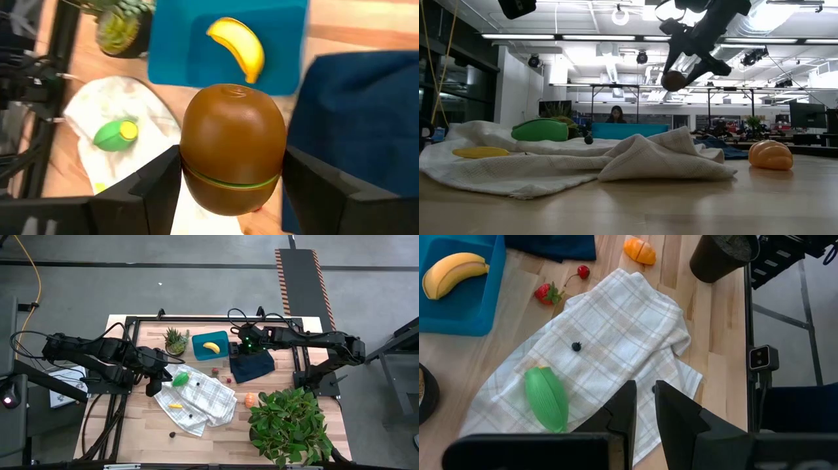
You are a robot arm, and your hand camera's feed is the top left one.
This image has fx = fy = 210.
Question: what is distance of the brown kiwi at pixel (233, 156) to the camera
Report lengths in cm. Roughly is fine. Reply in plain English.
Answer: From the lens, the brown kiwi at pixel (233, 156) is about 8cm away.

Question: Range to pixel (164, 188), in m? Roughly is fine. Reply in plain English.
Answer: Pixel (164, 188) has a depth from the camera of 0.08m.

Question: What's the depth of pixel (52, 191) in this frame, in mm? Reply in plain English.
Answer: The distance from the camera to pixel (52, 191) is 518mm.

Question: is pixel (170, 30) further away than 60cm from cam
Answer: nope

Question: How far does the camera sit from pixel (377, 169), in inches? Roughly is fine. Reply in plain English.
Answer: The z-distance from the camera to pixel (377, 169) is 8in.

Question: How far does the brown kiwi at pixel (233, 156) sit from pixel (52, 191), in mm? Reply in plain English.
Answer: The brown kiwi at pixel (233, 156) lies at a distance from pixel (52, 191) of about 616mm.

